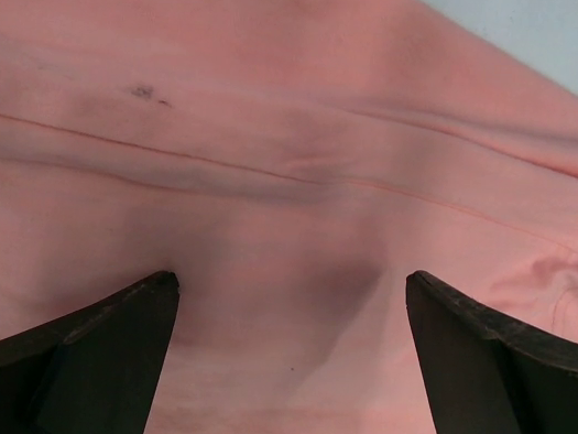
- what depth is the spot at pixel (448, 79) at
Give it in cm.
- Approximately 16.7 cm.
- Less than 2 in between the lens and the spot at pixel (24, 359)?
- No.
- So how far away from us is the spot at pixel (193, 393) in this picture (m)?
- Approximately 0.165 m.
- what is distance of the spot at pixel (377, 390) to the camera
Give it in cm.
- Approximately 19.4 cm.
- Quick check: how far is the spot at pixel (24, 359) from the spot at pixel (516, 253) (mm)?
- Approximately 175 mm.
